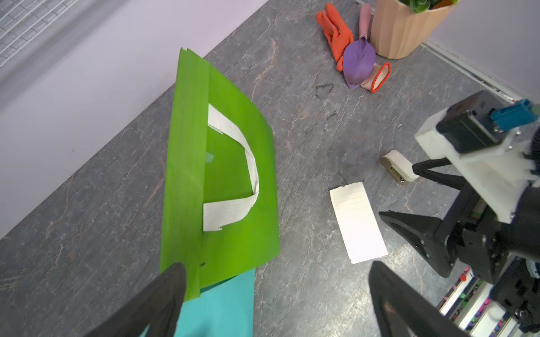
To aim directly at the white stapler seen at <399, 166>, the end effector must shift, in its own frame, down.
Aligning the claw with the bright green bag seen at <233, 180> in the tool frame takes 47 millimeters to the left and 32 millimeters down.
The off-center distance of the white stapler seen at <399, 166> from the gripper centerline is 235 millimeters to the right.
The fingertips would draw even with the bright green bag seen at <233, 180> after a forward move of 137 millimeters.
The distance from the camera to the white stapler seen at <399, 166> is 351 millimeters.
